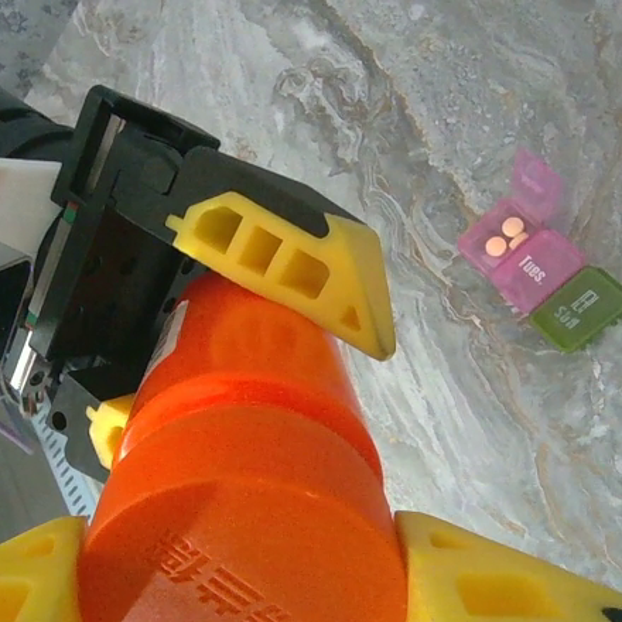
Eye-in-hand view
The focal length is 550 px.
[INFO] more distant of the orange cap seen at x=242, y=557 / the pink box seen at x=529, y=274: the pink box
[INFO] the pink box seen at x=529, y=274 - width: 0.029 metres
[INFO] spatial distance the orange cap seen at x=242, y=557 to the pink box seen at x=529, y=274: 0.272 metres
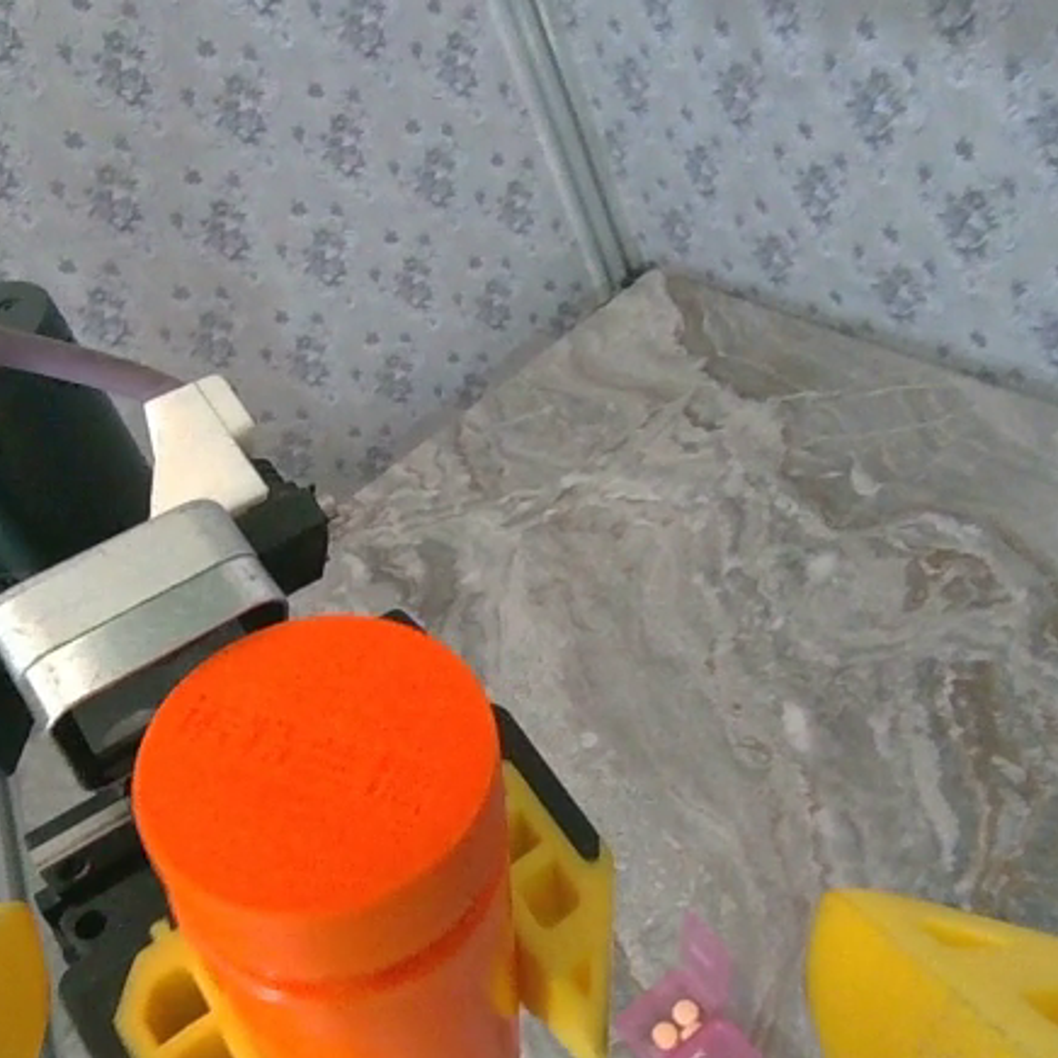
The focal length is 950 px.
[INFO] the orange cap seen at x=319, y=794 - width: 0.047 metres
